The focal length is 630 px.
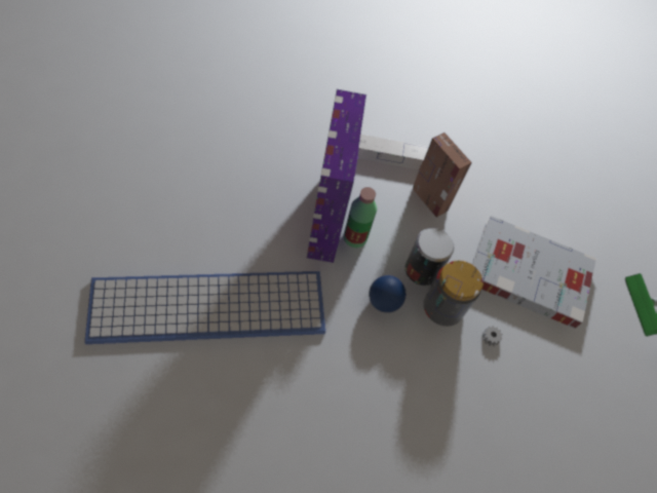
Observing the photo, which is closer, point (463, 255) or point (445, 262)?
point (445, 262)

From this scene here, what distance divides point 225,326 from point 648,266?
908mm

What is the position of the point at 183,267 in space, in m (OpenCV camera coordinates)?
(-0.284, 0.041, 1.226)

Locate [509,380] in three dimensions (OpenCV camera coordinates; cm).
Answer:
(34.2, 25.3, 118.5)

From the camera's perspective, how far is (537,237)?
1.32 m

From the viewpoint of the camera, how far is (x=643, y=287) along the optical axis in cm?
93.8

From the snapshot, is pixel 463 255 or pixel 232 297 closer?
pixel 232 297

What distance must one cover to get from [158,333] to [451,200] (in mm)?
648

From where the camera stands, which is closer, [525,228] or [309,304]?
[309,304]

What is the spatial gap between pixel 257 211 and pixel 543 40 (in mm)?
952

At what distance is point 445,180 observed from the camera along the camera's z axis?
1265 mm

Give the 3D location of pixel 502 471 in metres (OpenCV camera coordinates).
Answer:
(0.304, 0.394, 1.097)

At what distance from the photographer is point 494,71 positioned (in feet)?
5.28

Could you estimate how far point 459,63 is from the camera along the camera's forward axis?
5.277 feet

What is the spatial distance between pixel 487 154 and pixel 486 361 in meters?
0.51

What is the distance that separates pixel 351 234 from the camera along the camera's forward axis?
1258 mm

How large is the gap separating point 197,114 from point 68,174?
310 millimetres

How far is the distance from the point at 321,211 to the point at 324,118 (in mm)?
417

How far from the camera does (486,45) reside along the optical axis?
1654 mm

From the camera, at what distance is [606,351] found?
123.9 cm

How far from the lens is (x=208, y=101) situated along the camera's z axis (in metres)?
1.45
